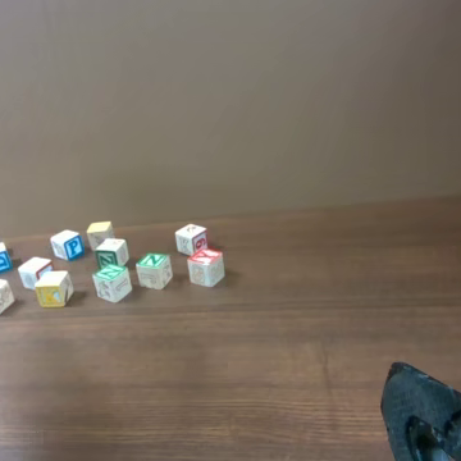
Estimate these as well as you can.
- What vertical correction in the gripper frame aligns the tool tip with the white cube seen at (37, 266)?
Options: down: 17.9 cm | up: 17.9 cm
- down: 17.9 cm
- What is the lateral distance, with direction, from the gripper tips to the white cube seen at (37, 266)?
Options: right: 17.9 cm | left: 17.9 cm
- left: 17.9 cm
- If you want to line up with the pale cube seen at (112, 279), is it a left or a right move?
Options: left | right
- left
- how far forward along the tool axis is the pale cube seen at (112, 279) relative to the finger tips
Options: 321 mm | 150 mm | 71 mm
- 321 mm
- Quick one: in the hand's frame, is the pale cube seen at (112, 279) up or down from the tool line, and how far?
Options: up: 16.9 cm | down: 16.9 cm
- down: 16.9 cm
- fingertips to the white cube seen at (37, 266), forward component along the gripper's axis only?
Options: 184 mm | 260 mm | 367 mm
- 367 mm
